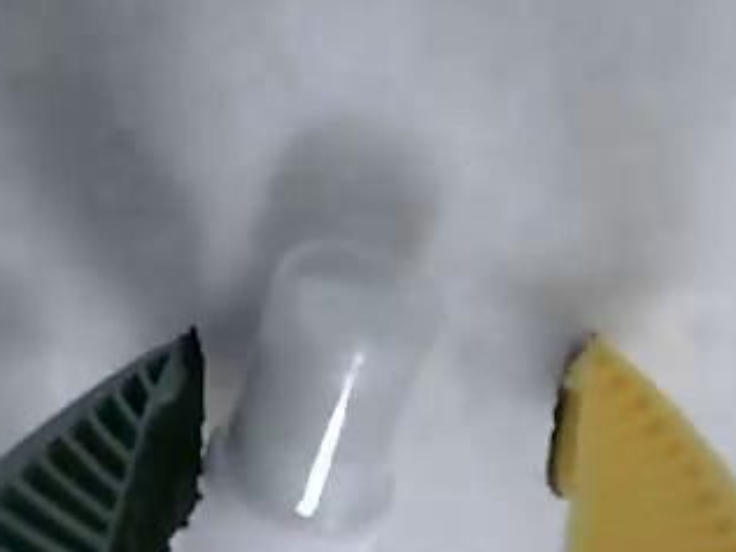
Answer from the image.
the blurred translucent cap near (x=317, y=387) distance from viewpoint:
12.9 cm
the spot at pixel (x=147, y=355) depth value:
12.7 cm
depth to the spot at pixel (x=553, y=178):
12.3 cm
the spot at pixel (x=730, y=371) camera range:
13.8 cm
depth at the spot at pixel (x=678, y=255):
12.9 cm
